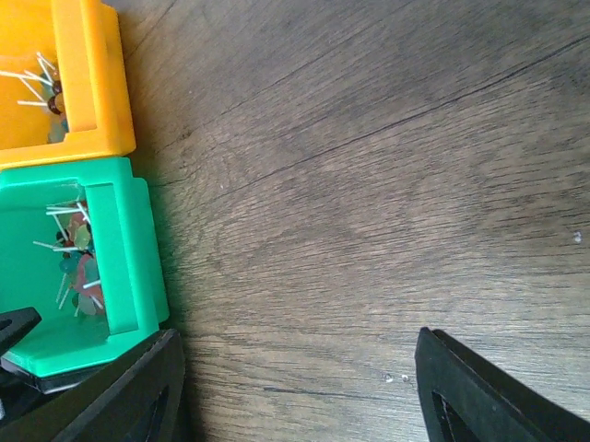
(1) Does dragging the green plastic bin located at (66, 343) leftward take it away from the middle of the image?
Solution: Yes
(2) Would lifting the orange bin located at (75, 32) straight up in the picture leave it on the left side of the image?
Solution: Yes
